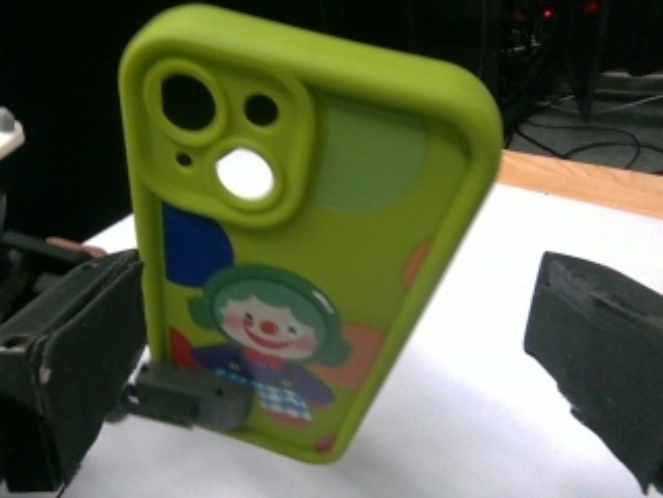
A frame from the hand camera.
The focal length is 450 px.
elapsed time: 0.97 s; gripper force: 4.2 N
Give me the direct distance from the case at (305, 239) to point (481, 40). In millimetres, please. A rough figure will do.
1552 mm
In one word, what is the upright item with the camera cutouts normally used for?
Protection
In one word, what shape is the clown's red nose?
Round
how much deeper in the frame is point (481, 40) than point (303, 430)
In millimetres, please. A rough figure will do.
1281 mm
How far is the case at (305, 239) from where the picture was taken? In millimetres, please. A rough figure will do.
105 mm
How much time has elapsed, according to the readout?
The elapsed time is 0.97 s.
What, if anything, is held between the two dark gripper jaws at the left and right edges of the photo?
Nothing; the jaws are open
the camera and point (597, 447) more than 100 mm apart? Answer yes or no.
yes
